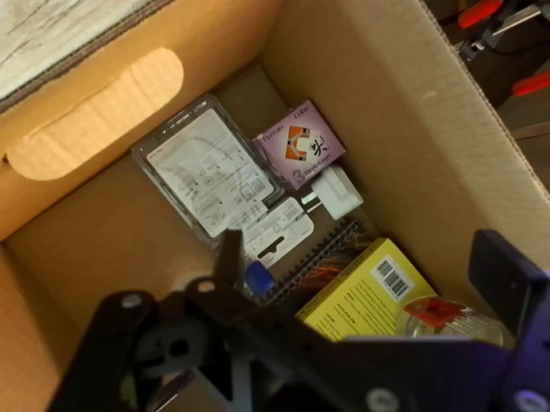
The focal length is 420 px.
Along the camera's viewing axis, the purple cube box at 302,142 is 38.9 cm out.
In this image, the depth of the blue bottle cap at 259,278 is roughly 39.5 cm.
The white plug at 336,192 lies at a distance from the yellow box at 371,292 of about 11.3 cm.
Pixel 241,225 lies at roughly 42.0 cm from the camera.
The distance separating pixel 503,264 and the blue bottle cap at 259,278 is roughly 27.8 cm.
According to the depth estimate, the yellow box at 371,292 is 42.8 cm from the camera.
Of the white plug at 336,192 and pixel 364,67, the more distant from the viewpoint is the white plug at 336,192.
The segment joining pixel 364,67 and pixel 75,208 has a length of 30.0 cm.
